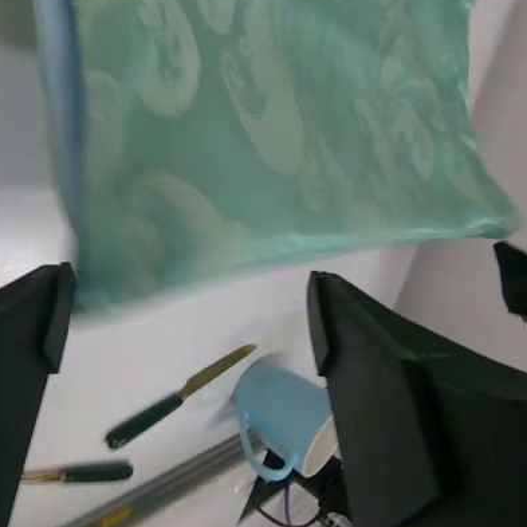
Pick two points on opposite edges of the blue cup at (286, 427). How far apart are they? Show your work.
Actual size ≈ 10.5 cm
Edges: (273, 365), (296, 470)
Size in the image = sqrt((296 - 273)^2 + (470 - 365)^2) = 107 px
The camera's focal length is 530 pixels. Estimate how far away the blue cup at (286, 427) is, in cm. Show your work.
Distance from the camera = focal length * actual size / size in the image = 530 * 10.5 / 107 = 52.0 cm
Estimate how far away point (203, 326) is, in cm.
46.6
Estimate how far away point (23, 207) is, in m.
0.285
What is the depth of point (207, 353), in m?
0.489
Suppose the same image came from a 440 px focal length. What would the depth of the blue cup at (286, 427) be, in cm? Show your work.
Distance from the camera = focal length * actual size / size in the image = 440 * 10.5 / 107 = 43.2 cm
